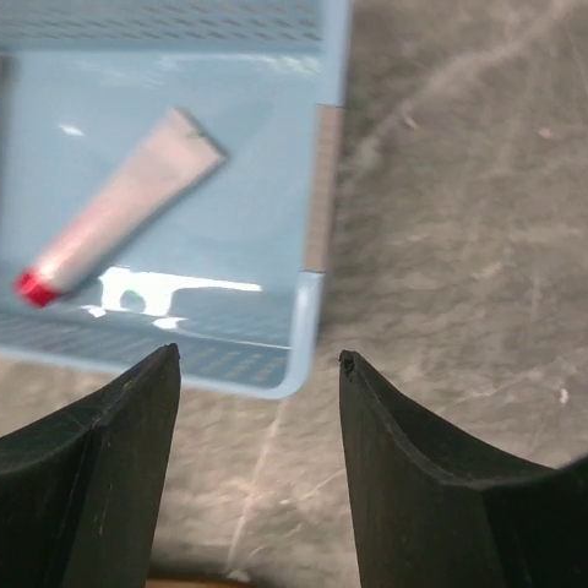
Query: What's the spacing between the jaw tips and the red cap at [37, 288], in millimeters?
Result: 255 millimeters
